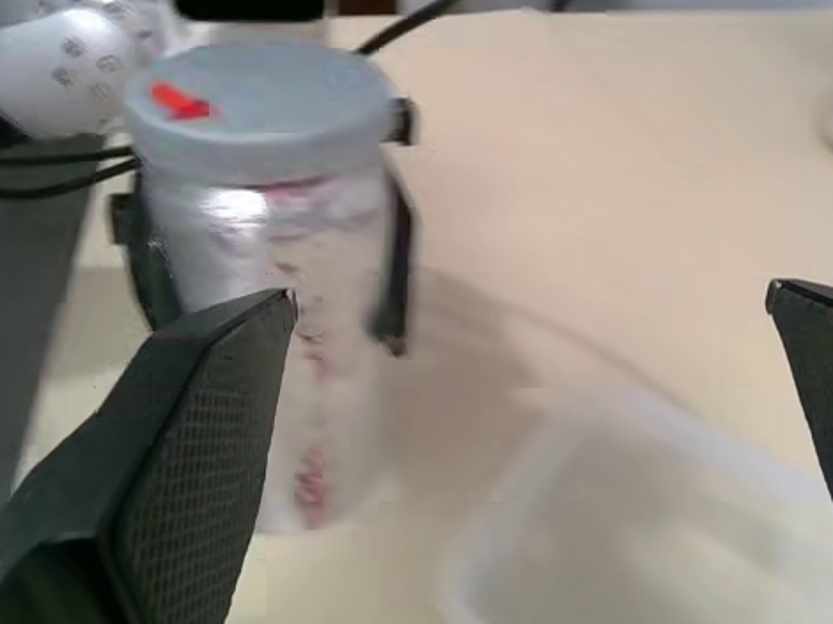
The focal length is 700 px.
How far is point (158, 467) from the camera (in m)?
0.061
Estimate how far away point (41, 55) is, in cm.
24.7
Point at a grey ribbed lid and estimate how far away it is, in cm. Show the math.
Pixel: (254, 112)
Opposite edges: (124, 114), (392, 114)
Apparent size = 392 − 124 = 268 px
Real size ≈ 5.1 cm
Depth = focal length × real size ÷ apparent size = 700 × 5.1 ÷ 268 = 13.3 cm
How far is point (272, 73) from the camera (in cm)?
14.7
